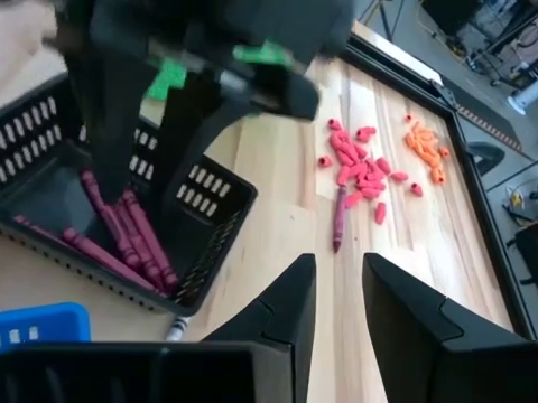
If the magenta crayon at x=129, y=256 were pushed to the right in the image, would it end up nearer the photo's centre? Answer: yes
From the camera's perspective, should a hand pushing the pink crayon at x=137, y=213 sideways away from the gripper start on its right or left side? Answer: right
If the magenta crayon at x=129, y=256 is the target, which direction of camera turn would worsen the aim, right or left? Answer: right
